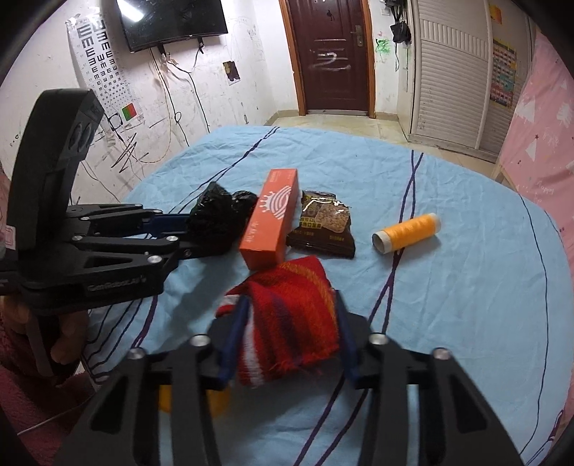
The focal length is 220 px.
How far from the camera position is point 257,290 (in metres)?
0.110

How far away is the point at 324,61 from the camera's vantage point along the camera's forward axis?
5.790ft

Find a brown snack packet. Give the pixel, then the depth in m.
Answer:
(324, 226), 0.148 m

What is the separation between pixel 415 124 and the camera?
153.9 centimetres

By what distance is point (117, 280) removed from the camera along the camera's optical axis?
0.241 feet

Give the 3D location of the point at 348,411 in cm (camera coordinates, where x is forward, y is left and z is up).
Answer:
(8.5, -3.0, -8.4)

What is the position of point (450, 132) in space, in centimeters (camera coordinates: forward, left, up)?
(143.4, -151.3, 104.7)

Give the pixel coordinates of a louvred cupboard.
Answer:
(452, 71)

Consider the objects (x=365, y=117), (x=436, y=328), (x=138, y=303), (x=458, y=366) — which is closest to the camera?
(x=458, y=366)

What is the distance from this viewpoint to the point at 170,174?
272 millimetres

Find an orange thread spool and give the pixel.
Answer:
(407,233)

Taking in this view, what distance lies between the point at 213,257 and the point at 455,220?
0.208 meters

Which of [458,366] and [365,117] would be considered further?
[365,117]

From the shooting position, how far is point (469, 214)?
154 millimetres

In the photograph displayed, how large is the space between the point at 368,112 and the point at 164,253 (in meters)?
2.715

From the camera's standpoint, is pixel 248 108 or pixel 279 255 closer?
pixel 279 255

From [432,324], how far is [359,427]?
7.4 cm

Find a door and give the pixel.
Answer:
[332,53]

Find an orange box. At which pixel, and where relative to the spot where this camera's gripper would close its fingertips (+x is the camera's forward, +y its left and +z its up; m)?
(272,218), offset (0.018, 0.011, 0.054)

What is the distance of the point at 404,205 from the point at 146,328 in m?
0.232

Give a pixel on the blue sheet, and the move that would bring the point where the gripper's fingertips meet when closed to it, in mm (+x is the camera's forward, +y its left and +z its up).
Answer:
(466, 286), offset (-13, -125, 6)

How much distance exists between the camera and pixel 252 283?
116 millimetres

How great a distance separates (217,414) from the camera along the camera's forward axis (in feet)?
0.298
